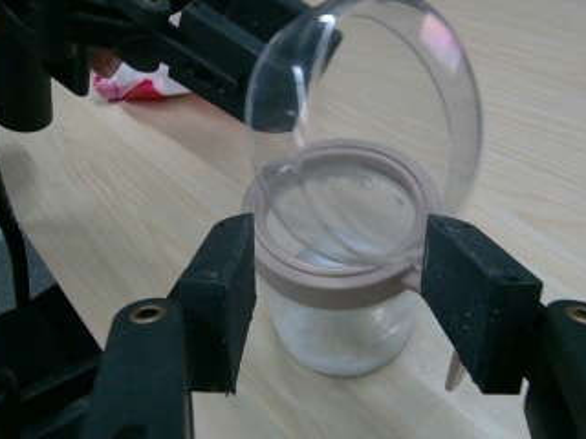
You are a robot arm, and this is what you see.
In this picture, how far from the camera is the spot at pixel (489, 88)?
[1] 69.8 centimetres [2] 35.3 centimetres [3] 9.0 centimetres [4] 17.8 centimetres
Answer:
[2] 35.3 centimetres
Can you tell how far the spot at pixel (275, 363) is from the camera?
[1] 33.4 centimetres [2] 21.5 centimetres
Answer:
[2] 21.5 centimetres
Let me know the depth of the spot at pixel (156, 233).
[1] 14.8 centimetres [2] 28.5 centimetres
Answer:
[2] 28.5 centimetres
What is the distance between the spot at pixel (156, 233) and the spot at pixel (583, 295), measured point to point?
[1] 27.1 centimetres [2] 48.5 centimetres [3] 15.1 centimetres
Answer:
[1] 27.1 centimetres
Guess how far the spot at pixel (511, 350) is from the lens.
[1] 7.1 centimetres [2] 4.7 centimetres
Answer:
[1] 7.1 centimetres
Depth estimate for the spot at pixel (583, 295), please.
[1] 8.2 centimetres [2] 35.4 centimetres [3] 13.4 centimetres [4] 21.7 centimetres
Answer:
[4] 21.7 centimetres
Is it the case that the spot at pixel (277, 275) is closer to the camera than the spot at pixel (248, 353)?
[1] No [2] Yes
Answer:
[2] Yes
